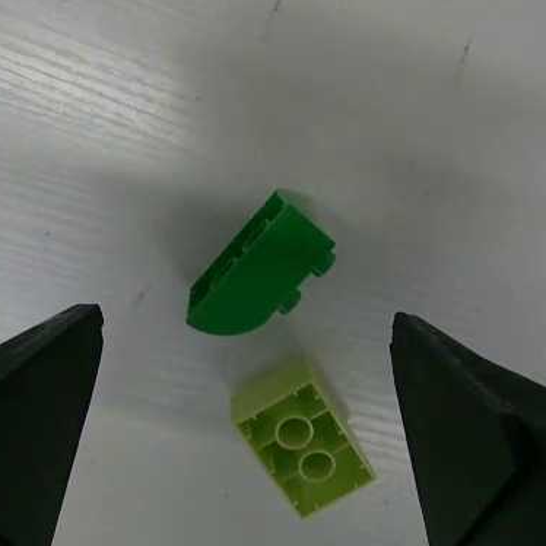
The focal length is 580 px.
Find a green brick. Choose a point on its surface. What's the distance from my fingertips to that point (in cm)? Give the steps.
Where the fingertips would meet: pixel (242, 323), depth ~ 14.9 cm
Green brick: pixel (289, 421), depth ~ 19.9 cm
Forward = object depth - fingertip depth = 19.9 - 14.9 = 5.0 cm
Right of the fingertips ~ 1.4 cm
Down from the fingertips ~ 3.9 cm
Distance = sqrt(forward**2 + right**2 + down**2) = sqrt(5.0**2 + 1.4**2 + 3.9**2) = 6.5 cm
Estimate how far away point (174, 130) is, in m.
0.188
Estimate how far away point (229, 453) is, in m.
0.220
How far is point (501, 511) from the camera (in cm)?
8.0
